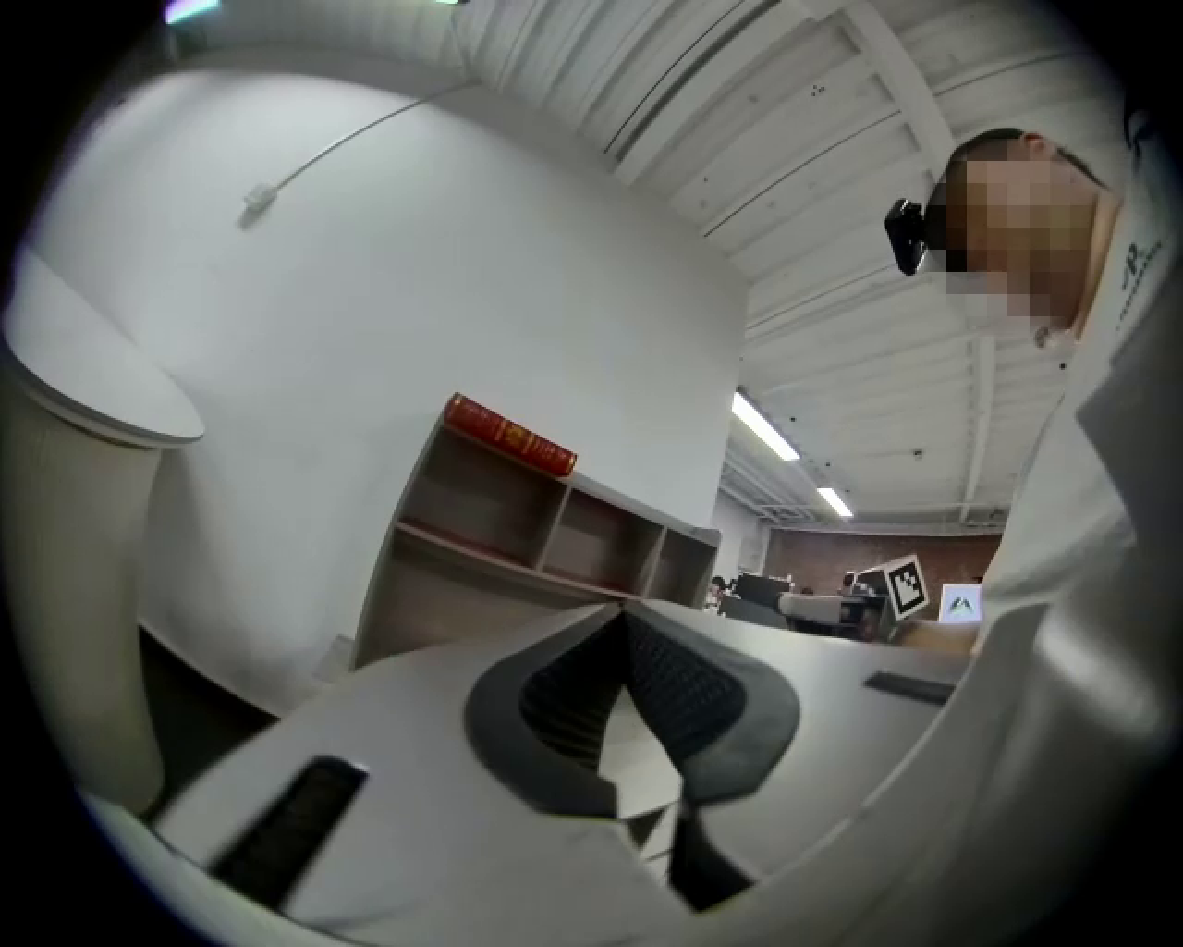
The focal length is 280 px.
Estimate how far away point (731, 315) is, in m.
1.30
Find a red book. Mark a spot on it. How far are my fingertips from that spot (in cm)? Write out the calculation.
Where the fingertips would meet: at (623, 595), depth ~ 11.0 cm
Red book: at (509, 433), depth ~ 51.0 cm
Ahead = object depth - fingertip depth = 51.0 - 11.0 = 40.0 cm
Right of the fingertips ~ -18.7 cm
Down from the fingertips ~ -11.8 cm
Distance = sqrt(ahead**2 + right**2 + down**2) = sqrt(40.0**2 + (-18.7)**2 + (-11.8)**2) = 45.7 cm
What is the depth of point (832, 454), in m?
2.76
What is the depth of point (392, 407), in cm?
55.1
